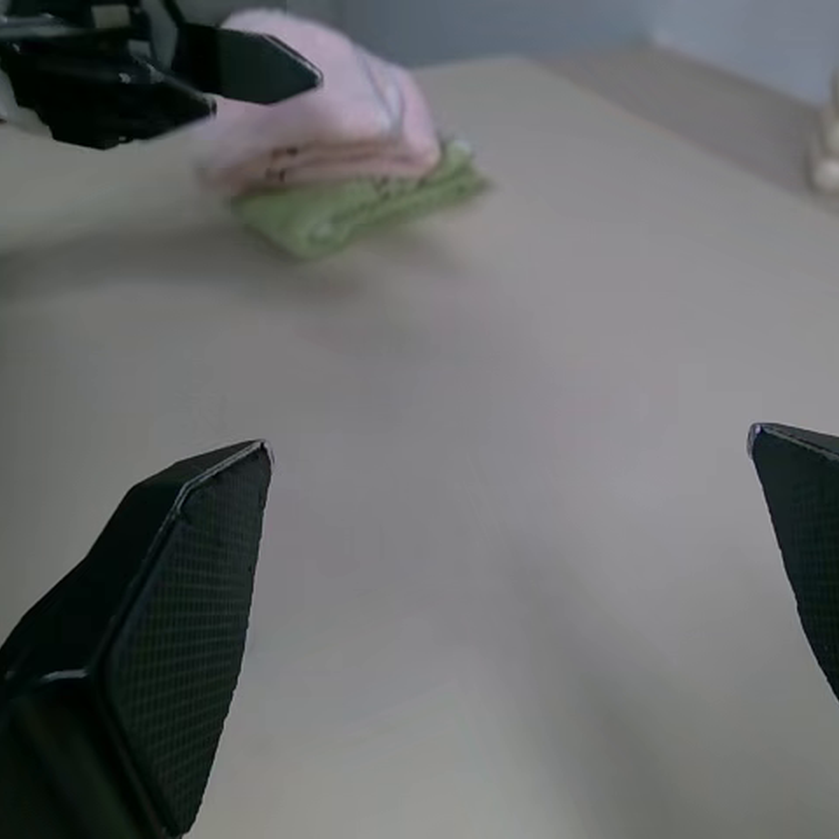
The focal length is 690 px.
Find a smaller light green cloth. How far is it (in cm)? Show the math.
Position in the image: (362, 201)
Edges: (257, 232), (479, 173)
Span in pixels = sqrt((479 - 257)^2 + (232 - 173)^2) = 230 px
Actual span ≈ 16.2 cm
Distance = focal length * actual span / span in pixels = 690 * 16.2 / 230 = 48.6 cm
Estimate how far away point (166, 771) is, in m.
0.064
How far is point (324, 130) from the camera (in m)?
0.409
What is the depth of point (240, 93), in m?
0.321
